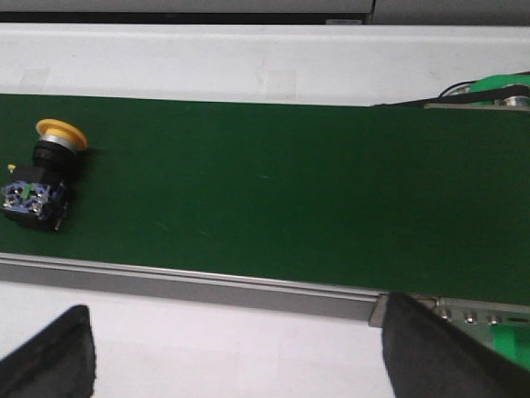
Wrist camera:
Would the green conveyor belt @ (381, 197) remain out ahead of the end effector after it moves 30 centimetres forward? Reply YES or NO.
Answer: NO.
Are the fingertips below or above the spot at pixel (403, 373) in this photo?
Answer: Above.
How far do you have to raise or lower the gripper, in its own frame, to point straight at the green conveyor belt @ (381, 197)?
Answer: 3.3 centimetres down.
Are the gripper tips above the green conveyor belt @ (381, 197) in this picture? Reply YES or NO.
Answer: NO.
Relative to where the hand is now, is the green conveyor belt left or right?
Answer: Right.
